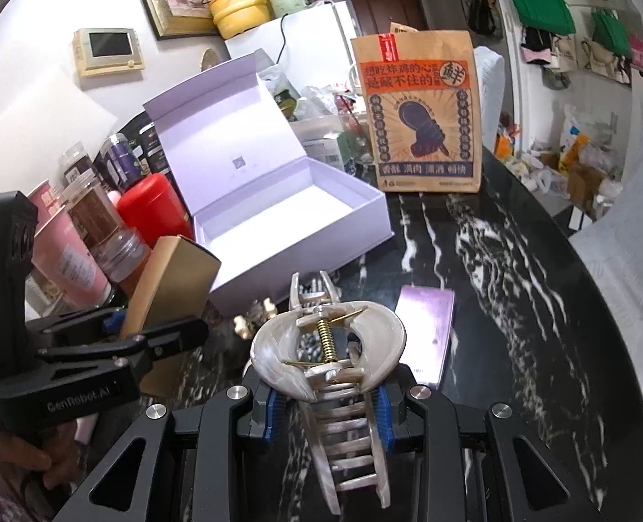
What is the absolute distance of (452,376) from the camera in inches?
7.32

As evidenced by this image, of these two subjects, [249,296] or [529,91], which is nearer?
[249,296]

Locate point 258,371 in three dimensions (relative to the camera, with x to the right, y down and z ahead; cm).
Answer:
(-2.1, 3.7, 8.6)

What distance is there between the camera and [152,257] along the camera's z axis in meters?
0.16

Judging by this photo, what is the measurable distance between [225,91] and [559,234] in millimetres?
588

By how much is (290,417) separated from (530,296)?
246 mm

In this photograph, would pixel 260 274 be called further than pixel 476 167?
No

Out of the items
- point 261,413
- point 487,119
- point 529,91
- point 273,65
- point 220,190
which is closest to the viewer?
point 261,413

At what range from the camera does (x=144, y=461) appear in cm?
4.4

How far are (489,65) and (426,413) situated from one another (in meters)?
0.65

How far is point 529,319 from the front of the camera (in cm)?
19.3

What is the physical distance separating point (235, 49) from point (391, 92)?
94.2cm

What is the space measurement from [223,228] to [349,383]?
0.42m

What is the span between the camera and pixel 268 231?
0.41 m

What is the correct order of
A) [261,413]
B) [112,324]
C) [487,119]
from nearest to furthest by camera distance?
[261,413]
[112,324]
[487,119]

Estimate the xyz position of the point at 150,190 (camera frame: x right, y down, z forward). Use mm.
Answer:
(-257, -107, 346)

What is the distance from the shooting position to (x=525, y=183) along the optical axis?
1.38 metres

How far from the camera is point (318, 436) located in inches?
3.69

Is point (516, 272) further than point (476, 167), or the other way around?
point (476, 167)

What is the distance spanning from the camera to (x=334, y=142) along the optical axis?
0.47 meters

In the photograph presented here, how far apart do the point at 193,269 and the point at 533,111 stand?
220.4cm

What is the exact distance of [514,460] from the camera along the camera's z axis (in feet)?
0.14

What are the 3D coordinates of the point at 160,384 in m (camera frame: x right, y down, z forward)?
(-0.103, 0.077, 0.140)
